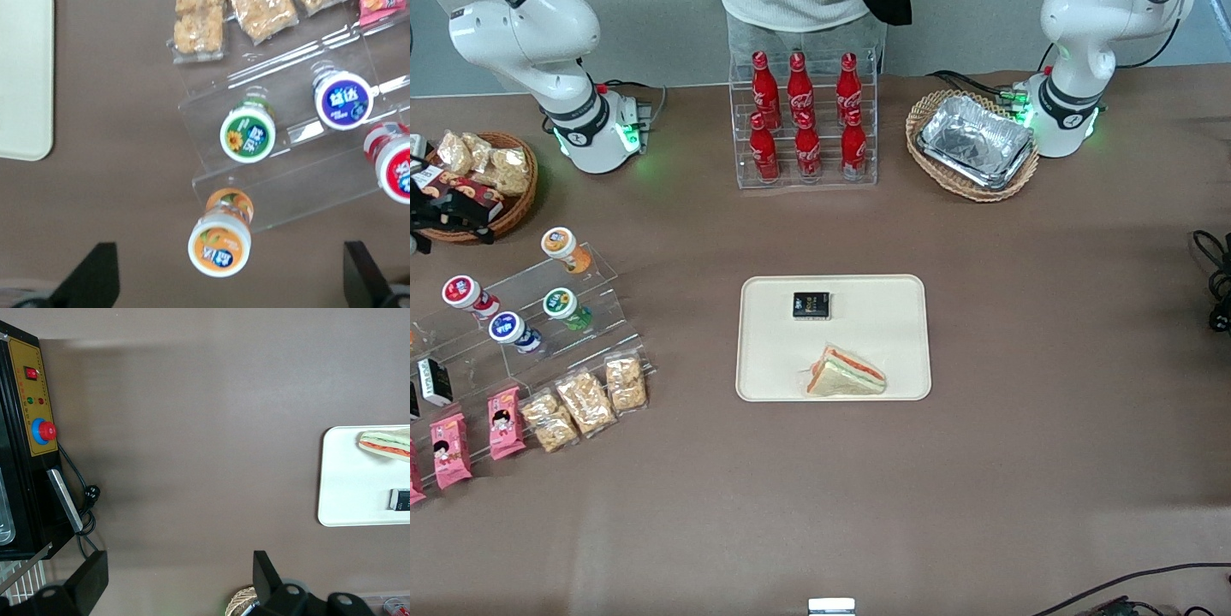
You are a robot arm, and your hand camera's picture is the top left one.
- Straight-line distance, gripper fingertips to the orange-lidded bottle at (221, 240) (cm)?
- 19.1 centimeters
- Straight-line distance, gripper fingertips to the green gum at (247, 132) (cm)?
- 23.0 centimeters
